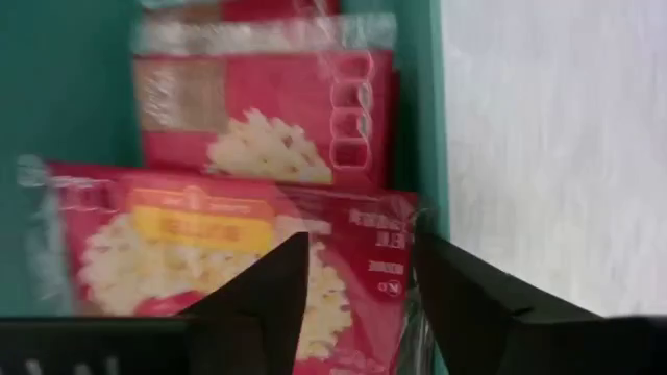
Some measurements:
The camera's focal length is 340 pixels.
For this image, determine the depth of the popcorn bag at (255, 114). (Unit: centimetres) 12.0 centimeters
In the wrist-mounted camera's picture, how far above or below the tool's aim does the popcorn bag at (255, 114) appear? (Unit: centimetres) Up: 4.0 centimeters
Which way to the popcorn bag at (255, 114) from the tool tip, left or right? Left
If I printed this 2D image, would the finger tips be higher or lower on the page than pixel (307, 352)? Higher
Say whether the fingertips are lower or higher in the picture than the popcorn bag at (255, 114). Lower
